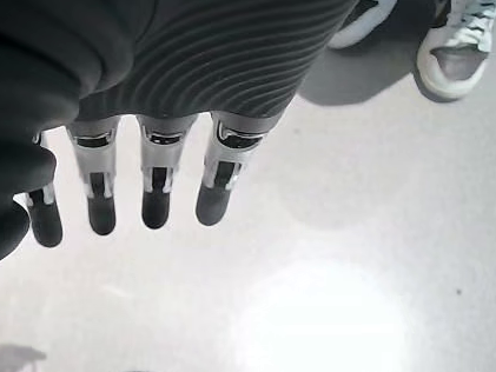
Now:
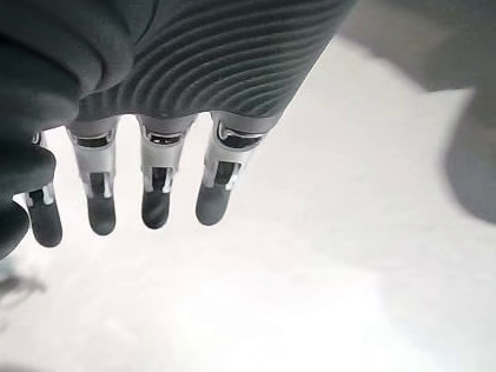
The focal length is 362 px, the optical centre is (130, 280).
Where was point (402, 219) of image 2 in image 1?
[284, 131]
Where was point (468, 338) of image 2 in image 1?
[382, 202]
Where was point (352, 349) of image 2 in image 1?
[295, 254]
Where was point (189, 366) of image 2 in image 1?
[165, 335]
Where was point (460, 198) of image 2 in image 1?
[322, 94]
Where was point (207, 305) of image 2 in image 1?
[158, 274]
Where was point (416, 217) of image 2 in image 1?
[295, 124]
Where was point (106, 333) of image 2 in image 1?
[80, 341]
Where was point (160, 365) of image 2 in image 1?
[140, 346]
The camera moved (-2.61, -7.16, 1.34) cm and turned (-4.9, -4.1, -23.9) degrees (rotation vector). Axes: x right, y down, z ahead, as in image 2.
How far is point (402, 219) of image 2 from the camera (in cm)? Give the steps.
Match in image 1: (284, 131)
Lens distortion: small
Corrected for the turn = (284, 131) rotated by (4.9, 4.1, 23.9) degrees = (379, 175)
Parallax in y = 175 - 219 = -44 px
Pixels from centre = 175 - 280 = -105 px
Depth = (focal length * move down - pixels from centre * move ahead) / parallax = (362 * (-7.16) - (-105) * 1.34) / (-44) = (-2591.92 - (-140.7)) / (-44) = -2451.22 / (-44) = 55.7 cm
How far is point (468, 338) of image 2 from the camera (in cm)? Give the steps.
Match in image 1: (382, 202)
Lens distortion: small
Corrected for the turn = (382, 202) rotated by (4.9, 4.1, 23.9) degrees = (442, 287)
Parallax in y = 287 - 338 = -51 px
Pixels from centre = 287 - 280 = 7 px
Depth = (focal length * move down - pixels from centre * move ahead) / parallax = (362 * (-7.16) - 7 * 1.34) / (-51) = (-2591.92 - 9.38) / (-51) = -2601.3 / (-51) = 51.0 cm
